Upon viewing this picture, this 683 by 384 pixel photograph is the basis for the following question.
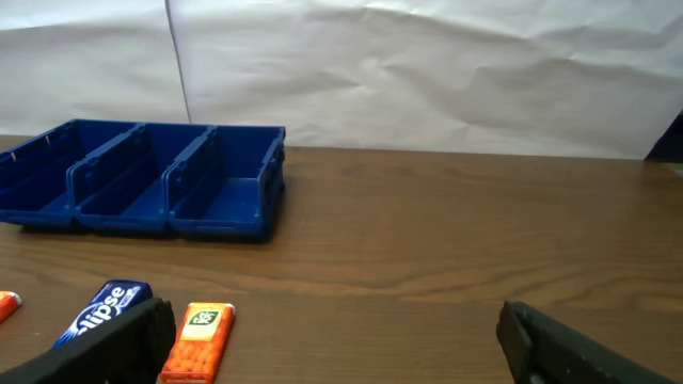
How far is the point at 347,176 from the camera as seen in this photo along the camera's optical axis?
521 mm

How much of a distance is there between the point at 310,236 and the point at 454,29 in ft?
1.19

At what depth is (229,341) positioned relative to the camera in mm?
277

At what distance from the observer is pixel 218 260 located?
35.7 centimetres

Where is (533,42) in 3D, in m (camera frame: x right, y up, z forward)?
(0.280, 0.222, 0.502)

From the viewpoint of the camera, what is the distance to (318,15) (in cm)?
50.0

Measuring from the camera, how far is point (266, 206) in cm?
37.3

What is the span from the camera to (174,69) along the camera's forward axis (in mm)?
548

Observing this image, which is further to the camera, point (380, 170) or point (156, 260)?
point (380, 170)

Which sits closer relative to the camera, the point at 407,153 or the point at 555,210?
the point at 555,210

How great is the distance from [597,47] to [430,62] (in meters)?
0.24

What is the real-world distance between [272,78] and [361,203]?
0.25m

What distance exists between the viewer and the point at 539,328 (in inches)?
3.21

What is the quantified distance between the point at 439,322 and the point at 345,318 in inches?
3.16

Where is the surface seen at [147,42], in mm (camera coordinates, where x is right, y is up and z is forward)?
(-293, 234, 530)

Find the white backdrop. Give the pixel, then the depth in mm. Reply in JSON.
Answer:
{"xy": [427, 74], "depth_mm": 533}

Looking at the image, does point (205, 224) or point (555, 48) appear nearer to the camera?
point (205, 224)

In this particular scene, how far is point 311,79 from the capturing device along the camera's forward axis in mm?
546
